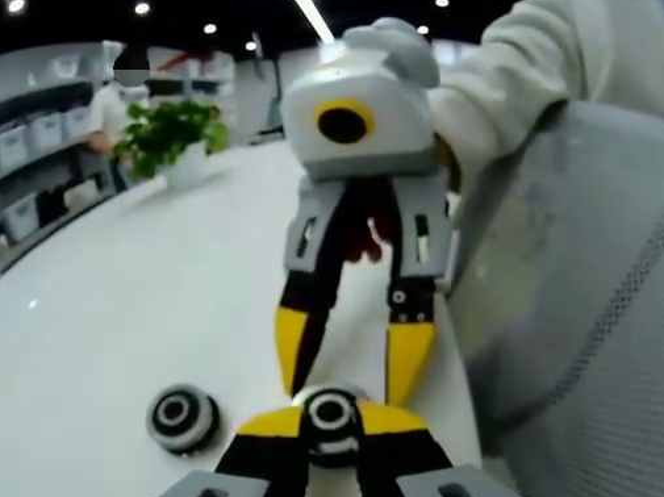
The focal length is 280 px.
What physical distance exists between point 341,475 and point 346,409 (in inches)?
1.38

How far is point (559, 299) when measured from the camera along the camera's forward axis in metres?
0.134

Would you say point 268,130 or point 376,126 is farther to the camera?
point 268,130

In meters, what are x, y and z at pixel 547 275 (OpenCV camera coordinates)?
(0.150, 0.014, 0.151)

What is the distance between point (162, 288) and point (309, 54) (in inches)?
208.11

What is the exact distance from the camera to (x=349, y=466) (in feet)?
0.337

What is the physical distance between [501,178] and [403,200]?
5.91 inches

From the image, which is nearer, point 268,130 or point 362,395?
point 362,395

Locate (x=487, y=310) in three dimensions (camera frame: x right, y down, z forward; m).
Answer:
(0.126, 0.048, 0.198)

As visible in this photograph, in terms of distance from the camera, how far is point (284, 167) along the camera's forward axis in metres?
0.816

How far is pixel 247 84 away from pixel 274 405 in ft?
17.352

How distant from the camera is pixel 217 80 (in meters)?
3.319

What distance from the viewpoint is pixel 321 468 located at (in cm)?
10.3

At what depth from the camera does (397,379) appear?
0.382 ft

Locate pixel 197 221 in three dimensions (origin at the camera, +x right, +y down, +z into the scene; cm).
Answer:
(-23.2, -5.1, 44.7)

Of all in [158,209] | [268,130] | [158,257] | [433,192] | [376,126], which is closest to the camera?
[376,126]

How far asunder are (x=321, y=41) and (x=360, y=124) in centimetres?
539.3

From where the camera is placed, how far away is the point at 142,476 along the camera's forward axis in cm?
8.7

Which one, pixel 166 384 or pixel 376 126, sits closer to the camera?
pixel 376 126

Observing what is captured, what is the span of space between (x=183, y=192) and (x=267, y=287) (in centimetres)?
62.0

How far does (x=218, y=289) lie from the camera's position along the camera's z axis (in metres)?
0.250

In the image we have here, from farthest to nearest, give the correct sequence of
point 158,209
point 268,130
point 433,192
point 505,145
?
point 268,130 → point 158,209 → point 505,145 → point 433,192

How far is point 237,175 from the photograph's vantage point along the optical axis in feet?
2.593
